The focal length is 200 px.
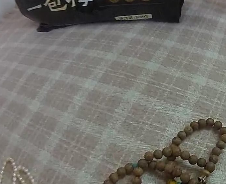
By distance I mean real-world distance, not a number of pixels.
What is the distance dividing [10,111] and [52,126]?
0.072 m

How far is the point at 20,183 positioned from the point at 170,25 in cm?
23.3

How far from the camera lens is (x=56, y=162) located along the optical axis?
0.508 feet

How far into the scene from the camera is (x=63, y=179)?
0.144m

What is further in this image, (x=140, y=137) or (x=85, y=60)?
(x=85, y=60)

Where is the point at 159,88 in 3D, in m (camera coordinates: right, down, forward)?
(0.041, -0.004, 0.174)

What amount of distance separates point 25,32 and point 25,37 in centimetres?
1.9

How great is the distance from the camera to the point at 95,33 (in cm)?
25.6

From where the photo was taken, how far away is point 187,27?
226 millimetres

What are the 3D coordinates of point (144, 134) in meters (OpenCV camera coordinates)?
(0.024, 0.032, 0.150)

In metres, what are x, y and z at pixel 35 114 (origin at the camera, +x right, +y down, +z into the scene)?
(-0.080, 0.018, 0.194)

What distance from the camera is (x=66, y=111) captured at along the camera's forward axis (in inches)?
7.26

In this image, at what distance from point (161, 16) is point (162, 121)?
5.75 inches

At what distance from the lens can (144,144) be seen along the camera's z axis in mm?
144

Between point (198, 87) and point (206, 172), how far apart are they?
0.078 metres

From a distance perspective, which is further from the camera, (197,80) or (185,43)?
(185,43)

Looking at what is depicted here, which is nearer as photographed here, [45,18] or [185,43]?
[185,43]

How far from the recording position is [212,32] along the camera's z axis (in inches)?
8.37

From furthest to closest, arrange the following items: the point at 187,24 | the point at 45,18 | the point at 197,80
the point at 45,18 > the point at 187,24 > the point at 197,80

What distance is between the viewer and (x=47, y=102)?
0.199 meters

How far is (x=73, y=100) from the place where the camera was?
19.0 centimetres

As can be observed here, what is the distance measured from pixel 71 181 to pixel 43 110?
8.2cm

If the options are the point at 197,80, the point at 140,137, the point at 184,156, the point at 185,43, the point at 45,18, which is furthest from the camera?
the point at 45,18
